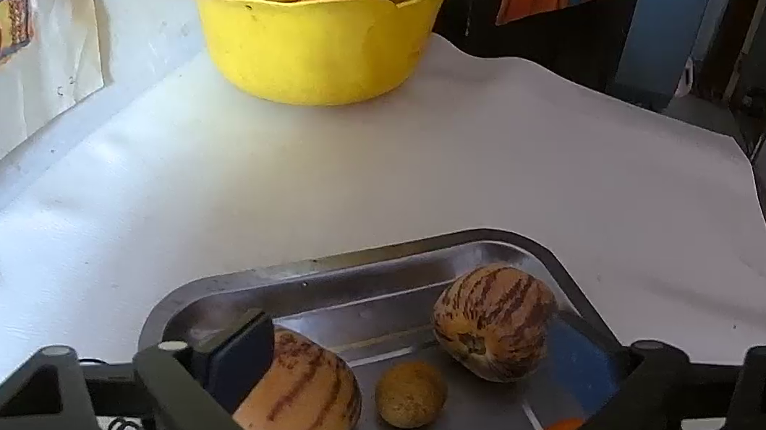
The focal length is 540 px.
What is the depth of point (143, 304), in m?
0.23
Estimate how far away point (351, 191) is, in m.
0.32
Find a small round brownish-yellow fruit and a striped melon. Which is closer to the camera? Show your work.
Small round brownish-yellow fruit: at (411, 393), depth ≈ 19.4 cm
Striped melon: at (302, 409), depth ≈ 15.9 cm
Compare the depths: 15.9 < 19.4
Closer to the camera: striped melon
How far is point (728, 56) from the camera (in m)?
1.96
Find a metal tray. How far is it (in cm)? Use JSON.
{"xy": [367, 305], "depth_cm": 24.9}
